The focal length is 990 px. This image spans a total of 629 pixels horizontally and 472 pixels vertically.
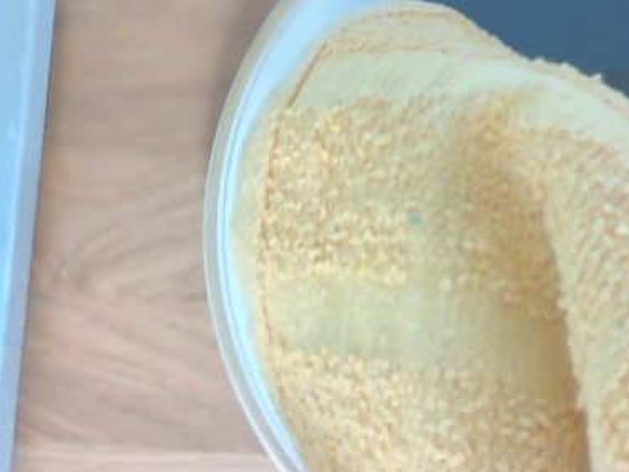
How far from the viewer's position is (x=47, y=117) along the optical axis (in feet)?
1.147

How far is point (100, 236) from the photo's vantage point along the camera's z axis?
0.344m

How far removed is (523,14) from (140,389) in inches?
6.97

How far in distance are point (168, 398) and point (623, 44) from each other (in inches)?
7.47

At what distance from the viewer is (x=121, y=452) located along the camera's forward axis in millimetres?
336

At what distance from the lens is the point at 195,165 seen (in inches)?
13.46

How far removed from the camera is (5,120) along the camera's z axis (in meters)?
0.345

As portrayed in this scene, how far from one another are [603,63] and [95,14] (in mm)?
171

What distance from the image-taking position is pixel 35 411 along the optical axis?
0.341m

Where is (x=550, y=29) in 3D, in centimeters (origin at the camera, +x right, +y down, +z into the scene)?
(7.7, -6.8, 32.2)

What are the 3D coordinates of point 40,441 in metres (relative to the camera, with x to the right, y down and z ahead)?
(-0.090, 0.068, 0.339)

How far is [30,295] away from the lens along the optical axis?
0.347 meters

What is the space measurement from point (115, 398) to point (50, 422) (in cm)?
2.2

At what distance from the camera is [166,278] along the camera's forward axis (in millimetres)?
340

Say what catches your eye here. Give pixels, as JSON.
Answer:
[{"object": "towel", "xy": [535, 366]}]
